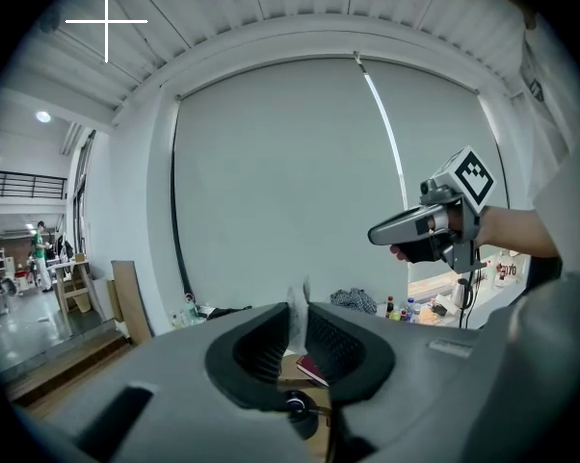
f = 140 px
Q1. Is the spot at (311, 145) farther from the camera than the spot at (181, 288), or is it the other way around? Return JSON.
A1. {"value": "spot at (181, 288)"}

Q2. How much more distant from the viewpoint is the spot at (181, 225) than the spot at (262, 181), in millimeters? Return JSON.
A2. {"value_mm": 142}

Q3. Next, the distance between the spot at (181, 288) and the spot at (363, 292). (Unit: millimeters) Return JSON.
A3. {"value_mm": 1387}

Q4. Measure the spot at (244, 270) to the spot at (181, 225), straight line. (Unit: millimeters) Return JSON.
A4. {"value_mm": 669}

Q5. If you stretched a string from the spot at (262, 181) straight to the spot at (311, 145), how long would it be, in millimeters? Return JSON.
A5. {"value_mm": 388}

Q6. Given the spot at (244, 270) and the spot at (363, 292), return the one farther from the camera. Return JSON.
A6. {"value": "spot at (244, 270)"}

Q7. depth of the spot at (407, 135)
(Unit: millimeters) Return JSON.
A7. {"value_mm": 738}

